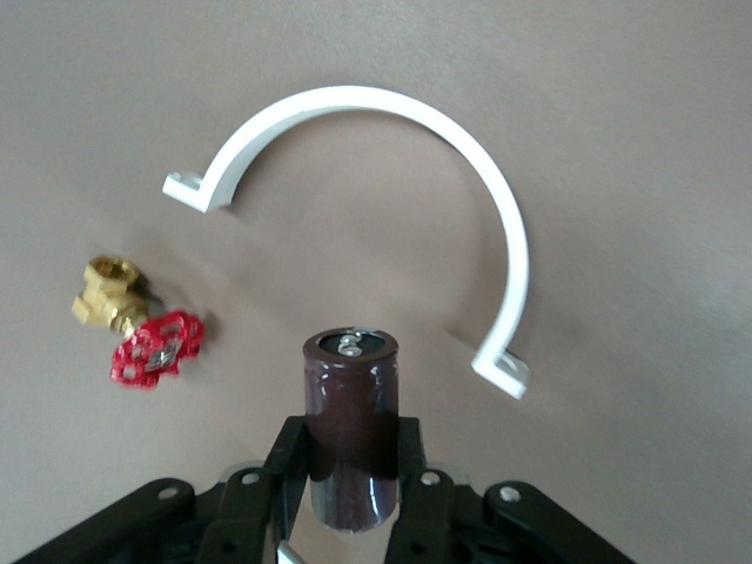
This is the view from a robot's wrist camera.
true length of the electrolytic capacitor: 3 inches
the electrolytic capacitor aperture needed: 1 inch
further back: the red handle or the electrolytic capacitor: the red handle
